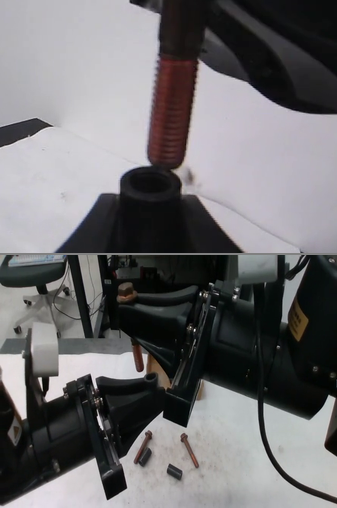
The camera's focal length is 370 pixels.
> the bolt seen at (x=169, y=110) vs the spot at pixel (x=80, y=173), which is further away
the spot at pixel (x=80, y=173)
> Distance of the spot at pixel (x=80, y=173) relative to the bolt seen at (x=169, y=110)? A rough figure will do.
27 inches
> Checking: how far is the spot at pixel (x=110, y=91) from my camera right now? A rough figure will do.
31 inches
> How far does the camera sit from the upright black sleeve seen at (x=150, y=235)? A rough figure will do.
4 inches
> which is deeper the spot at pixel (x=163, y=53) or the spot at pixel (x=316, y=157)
the spot at pixel (x=316, y=157)
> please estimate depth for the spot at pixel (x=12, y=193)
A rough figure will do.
24 inches
